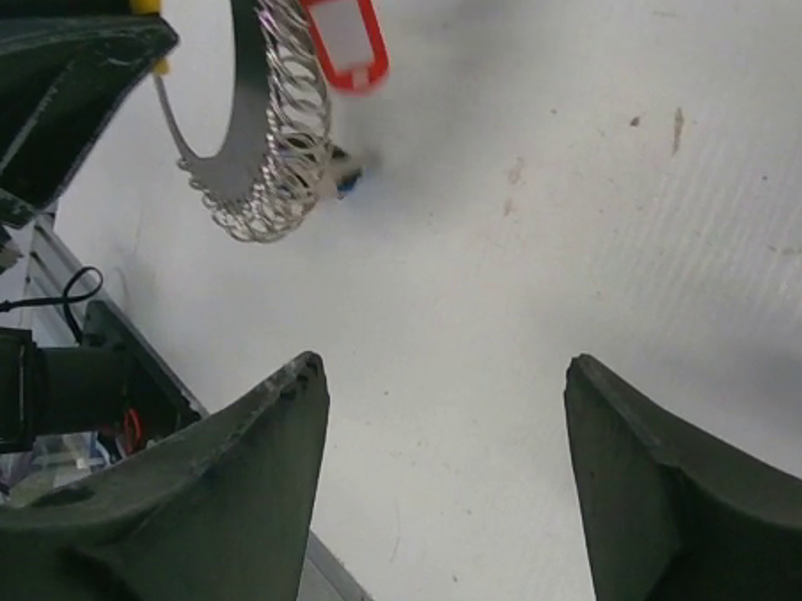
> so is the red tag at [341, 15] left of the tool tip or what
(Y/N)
Y
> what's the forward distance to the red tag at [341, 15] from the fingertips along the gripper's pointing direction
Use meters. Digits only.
0.102
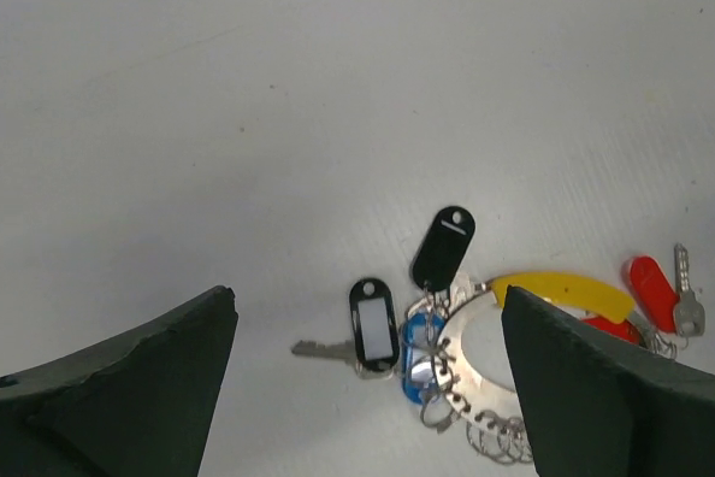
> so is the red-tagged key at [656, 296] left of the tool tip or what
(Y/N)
N
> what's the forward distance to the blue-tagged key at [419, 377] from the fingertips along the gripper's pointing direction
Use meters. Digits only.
0.020
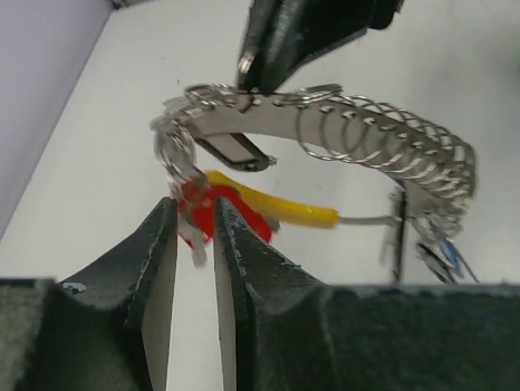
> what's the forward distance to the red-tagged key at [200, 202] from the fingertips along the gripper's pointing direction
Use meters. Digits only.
0.017
